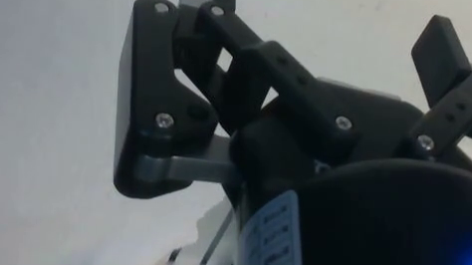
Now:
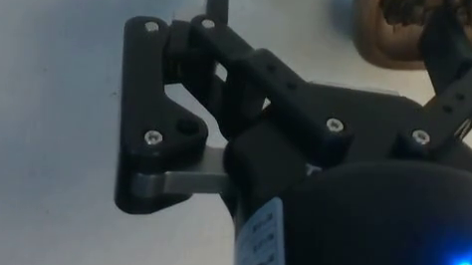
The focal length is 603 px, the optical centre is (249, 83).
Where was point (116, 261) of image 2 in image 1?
[114, 24]
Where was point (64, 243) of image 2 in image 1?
[74, 5]
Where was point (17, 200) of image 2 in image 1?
out of view
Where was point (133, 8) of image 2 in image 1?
out of view
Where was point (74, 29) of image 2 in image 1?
out of view
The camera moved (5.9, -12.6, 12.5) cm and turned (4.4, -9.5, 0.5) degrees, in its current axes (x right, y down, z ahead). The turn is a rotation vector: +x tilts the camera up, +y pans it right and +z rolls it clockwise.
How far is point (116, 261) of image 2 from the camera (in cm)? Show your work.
In image 1: (114, 24)
Lens distortion: small
With the camera's turn undone = (114, 24) rotated by (-4.4, 9.5, -0.5) degrees = (216, 72)
Disparity in y = 72 - 261 = -189 px
Pixels from centre = 72 - 83 = -11 px
Depth = (focal length × move down - pixels from centre × move ahead) / disparity = (603 × (-12.6) - (-11) × 12.5) / (-189) = (-7597.8 - (-137.5)) / (-189) = -7460.3 / (-189) = 39.5 cm
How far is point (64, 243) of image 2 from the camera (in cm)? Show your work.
In image 1: (74, 5)
Lens distortion: small
With the camera's turn undone = (74, 5) rotated by (-4.4, 9.5, -0.5) degrees = (179, 55)
Disparity in y = 55 - 243 = -188 px
Pixels from centre = 55 - 83 = -28 px
Depth = (focal length × move down - pixels from centre × move ahead) / disparity = (603 × (-12.6) - (-28) × 12.5) / (-188) = (-7597.8 - (-350)) / (-188) = -7247.8 / (-188) = 38.6 cm
